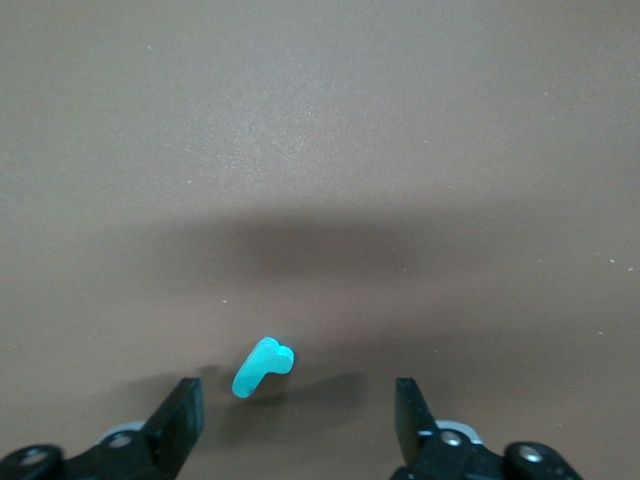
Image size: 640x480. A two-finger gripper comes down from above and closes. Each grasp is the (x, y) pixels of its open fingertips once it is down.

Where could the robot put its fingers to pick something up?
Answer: [[179, 397], [346, 335]]

